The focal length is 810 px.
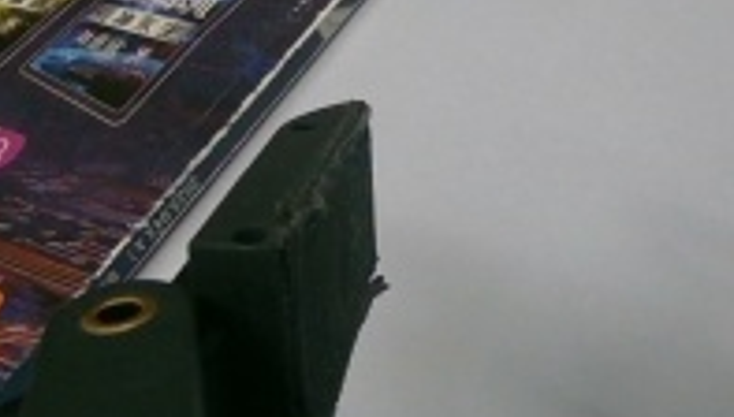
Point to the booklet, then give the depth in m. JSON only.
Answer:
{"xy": [24, 46], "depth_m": 0.221}

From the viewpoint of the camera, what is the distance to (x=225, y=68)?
0.197 m

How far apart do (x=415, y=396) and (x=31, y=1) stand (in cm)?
16.1

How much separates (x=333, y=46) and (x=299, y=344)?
13.8cm

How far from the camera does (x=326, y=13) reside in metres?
0.202

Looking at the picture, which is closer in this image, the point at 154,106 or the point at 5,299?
the point at 5,299

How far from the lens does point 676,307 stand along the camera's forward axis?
0.138 m

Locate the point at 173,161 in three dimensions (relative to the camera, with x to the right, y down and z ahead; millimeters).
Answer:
(-40, -10, 181)

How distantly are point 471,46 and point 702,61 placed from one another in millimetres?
55

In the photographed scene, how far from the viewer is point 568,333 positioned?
141 millimetres

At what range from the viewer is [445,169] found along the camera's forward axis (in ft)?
0.560

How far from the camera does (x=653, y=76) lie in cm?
17.3

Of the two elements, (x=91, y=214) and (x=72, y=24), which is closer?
(x=91, y=214)

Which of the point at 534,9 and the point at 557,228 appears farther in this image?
the point at 534,9

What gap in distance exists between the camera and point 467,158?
0.171 metres

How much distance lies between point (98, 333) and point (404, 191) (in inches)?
4.03

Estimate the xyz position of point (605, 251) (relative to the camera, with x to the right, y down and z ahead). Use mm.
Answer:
(45, 8, 149)

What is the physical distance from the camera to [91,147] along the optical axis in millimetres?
190
